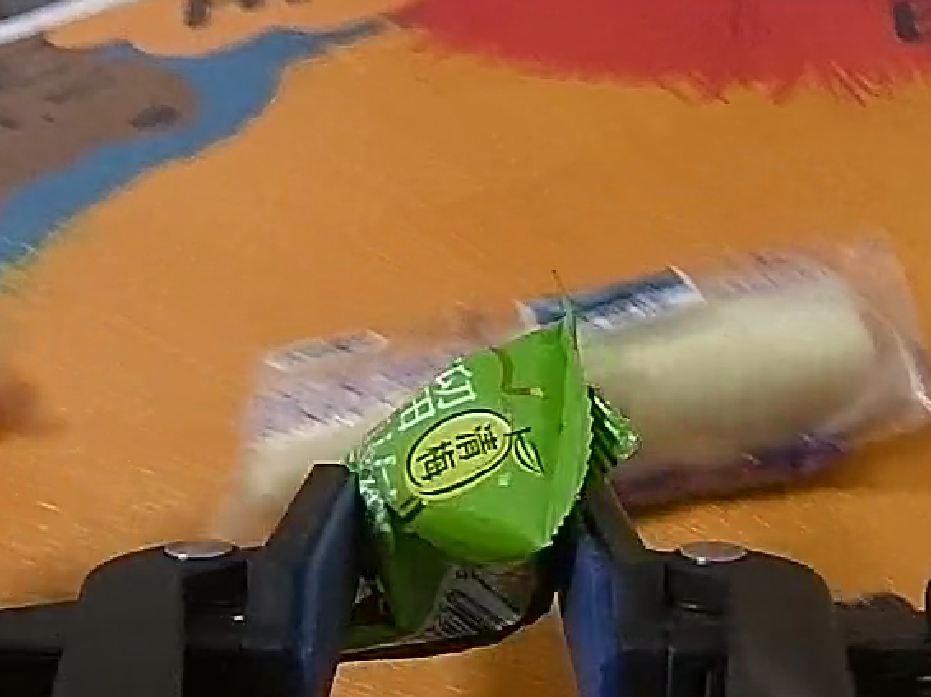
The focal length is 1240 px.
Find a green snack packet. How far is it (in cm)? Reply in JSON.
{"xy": [479, 466], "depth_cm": 13.0}
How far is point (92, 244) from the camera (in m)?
0.343
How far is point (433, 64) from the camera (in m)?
0.388
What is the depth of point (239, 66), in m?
0.421
